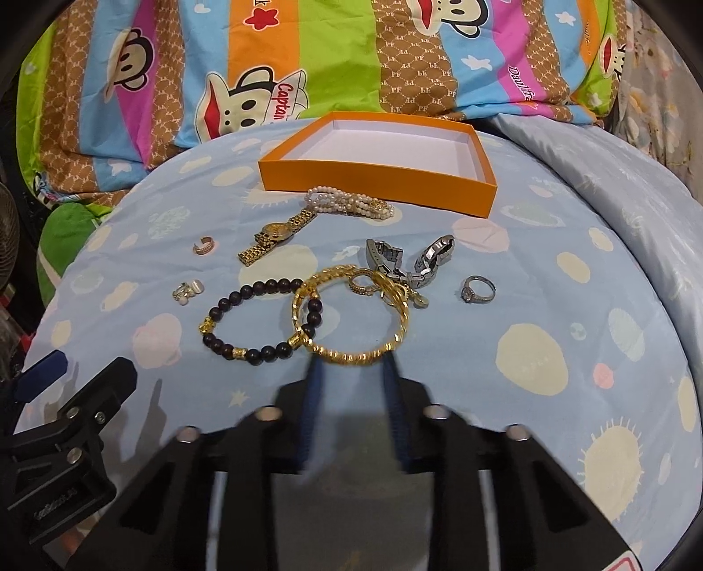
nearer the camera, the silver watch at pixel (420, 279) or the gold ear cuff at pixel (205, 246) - The silver watch.
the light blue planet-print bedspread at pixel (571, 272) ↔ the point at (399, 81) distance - 45 centimeters.
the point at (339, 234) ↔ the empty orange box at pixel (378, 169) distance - 6 centimeters.
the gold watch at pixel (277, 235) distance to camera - 18 centimeters.
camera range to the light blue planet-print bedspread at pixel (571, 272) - 16 centimeters.
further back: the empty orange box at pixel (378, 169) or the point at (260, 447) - The empty orange box at pixel (378, 169).
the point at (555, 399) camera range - 11 centimeters.
